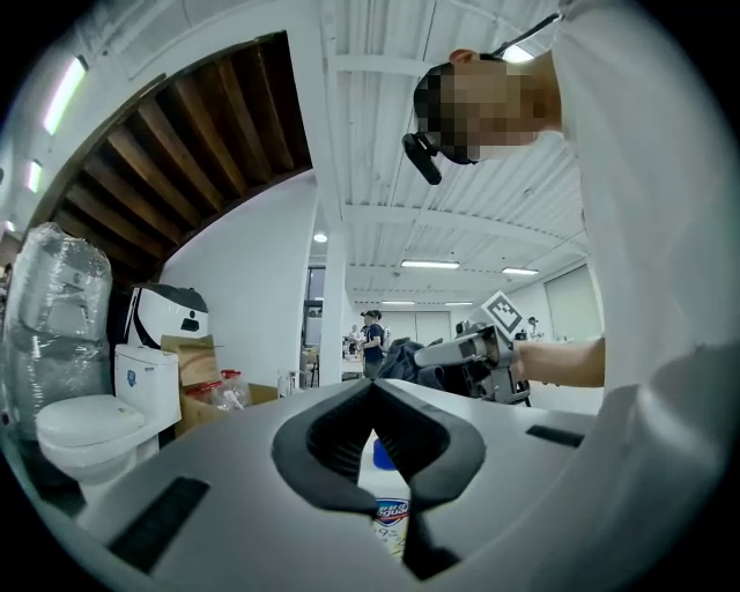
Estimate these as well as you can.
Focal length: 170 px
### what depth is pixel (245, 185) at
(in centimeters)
Estimated at 131.8 cm.

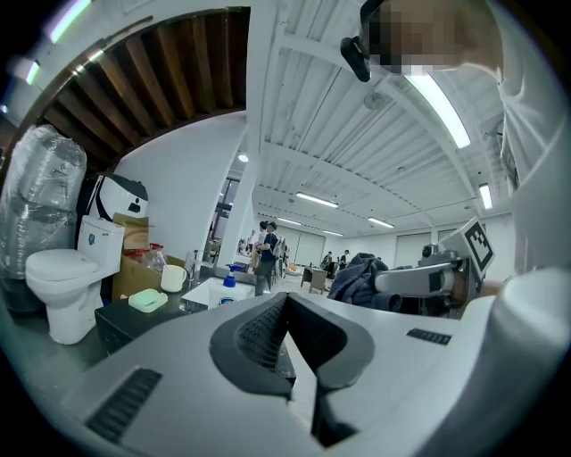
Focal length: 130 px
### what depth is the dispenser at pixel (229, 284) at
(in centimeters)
Estimated at 30.4 cm.

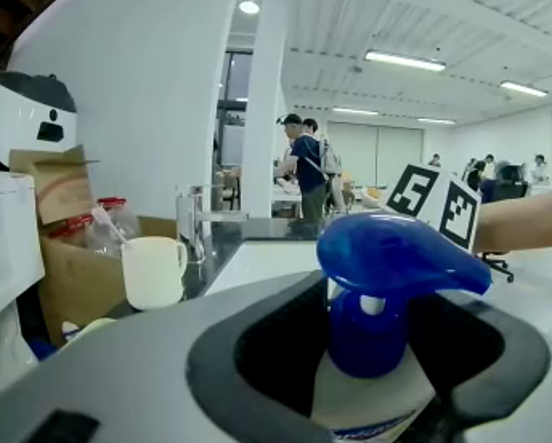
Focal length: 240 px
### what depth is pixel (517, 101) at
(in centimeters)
Estimated at 278.5 cm.

